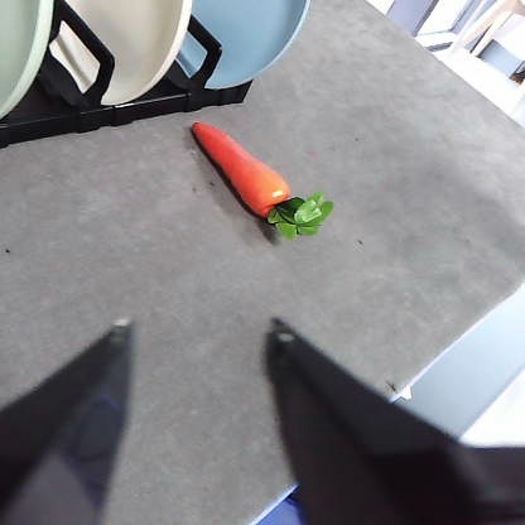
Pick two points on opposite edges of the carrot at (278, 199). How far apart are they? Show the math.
True span ≈ 13.8 cm
Edge pixels: (207, 153), (318, 225)
Apparent span = √((318 − 207)² + (225 − 153)²) = 132 px
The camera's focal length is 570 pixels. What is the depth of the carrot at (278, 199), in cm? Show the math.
Depth = focal length × true span / apparent span = 570 × 13.8 / 132 = 59.6 cm
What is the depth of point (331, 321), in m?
0.51
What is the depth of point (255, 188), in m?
0.55
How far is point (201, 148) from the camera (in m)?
0.61
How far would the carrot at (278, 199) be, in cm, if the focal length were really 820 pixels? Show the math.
Depth = focal length × true span / apparent span = 820 × 13.8 / 132 = 85.7 cm
